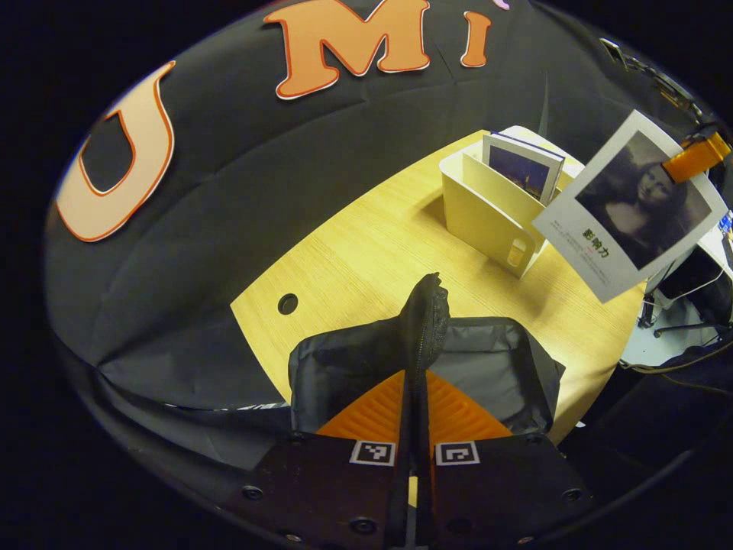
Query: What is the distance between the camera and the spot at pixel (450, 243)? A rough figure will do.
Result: 52 centimeters
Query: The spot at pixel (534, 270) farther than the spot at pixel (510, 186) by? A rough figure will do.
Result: 6 centimeters
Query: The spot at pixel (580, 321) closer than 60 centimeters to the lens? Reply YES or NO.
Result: YES
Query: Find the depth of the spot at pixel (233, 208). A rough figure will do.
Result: 42 centimeters
